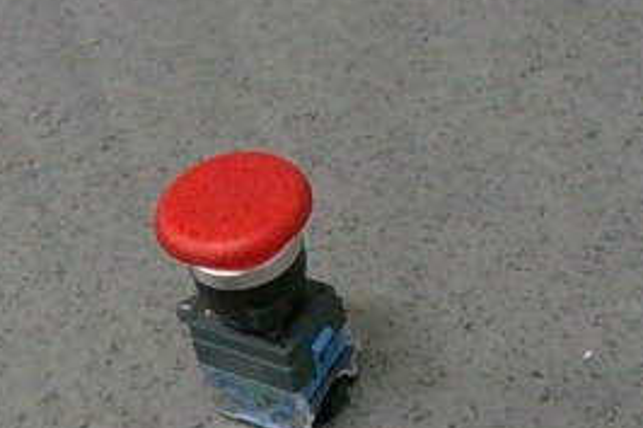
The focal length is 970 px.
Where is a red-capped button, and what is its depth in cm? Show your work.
Location: (238, 209)
Edges: (158, 211), (310, 211)
Size in pixels = 310 − 158 = 152 px
Physical size ≈ 3.6 cm
Distance = focal length × physical size / size in pixels = 970 × 3.6 / 152 = 23.0 cm
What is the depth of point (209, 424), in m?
0.278
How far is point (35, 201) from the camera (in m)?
0.358
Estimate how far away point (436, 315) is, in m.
0.298
